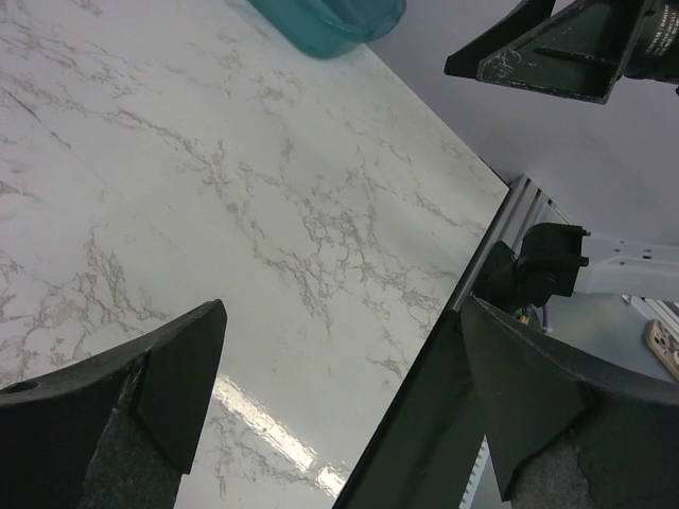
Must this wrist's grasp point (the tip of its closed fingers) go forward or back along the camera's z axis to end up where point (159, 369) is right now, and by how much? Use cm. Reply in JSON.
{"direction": "back", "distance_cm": 5.2}

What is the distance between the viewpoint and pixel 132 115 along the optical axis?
46.3 centimetres

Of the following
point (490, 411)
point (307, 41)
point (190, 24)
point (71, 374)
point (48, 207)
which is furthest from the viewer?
point (307, 41)

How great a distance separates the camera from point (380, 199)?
0.589 meters

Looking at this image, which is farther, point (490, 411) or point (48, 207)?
point (48, 207)

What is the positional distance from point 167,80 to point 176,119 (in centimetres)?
5.9

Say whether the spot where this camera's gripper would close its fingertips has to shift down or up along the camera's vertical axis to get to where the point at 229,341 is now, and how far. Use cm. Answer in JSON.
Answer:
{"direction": "down", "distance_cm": 6.6}

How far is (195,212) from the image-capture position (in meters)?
0.450

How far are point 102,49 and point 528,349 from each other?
56.6 cm

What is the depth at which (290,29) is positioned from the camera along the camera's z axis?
0.618m

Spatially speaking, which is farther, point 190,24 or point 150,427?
point 190,24

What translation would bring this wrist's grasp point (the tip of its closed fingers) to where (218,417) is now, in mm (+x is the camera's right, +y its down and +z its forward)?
(-115, 129, 229)

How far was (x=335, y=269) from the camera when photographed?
50.5 centimetres

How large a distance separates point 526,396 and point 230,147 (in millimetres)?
478

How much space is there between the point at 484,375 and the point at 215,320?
0.087m

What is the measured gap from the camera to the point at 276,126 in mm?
555

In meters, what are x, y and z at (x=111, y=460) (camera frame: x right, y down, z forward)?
(-0.045, 0.039, 0.078)

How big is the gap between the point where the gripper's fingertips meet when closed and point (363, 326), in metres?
0.348

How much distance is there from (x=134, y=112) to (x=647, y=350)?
2.932 ft

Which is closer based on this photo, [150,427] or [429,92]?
[150,427]

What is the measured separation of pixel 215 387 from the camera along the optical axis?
0.388 meters

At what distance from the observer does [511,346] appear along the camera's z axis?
0.345 feet

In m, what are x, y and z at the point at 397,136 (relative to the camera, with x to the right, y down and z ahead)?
(0.083, -0.192, 0.666)

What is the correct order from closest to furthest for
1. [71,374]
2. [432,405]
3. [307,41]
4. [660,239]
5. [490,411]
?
[71,374]
[490,411]
[432,405]
[307,41]
[660,239]

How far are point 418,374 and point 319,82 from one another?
448 mm

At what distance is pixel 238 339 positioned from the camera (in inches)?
16.35

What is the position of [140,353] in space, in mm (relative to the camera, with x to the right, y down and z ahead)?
(-47, 22, 94)
